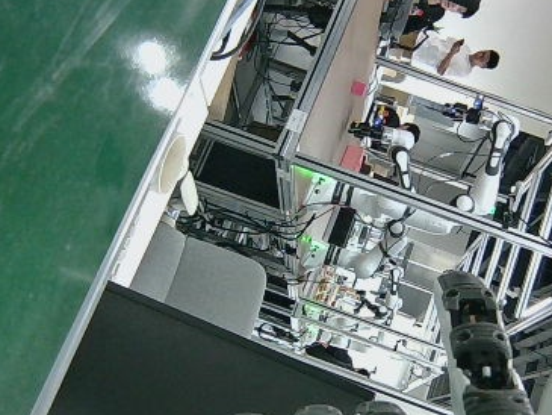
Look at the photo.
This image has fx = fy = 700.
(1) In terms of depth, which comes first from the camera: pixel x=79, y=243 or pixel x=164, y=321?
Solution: pixel x=79, y=243
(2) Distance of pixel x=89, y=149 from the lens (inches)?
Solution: 9.0
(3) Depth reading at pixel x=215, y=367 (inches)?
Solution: 20.8
